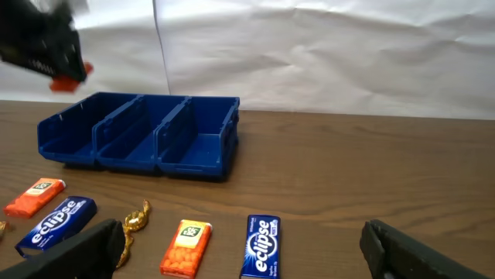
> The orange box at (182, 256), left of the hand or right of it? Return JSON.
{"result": "left"}
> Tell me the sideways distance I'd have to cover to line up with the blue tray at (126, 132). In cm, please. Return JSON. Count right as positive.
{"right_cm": -21.6}
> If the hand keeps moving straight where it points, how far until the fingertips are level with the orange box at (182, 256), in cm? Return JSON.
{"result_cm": 10.0}
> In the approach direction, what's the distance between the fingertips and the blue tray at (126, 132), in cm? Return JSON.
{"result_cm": 32.1}
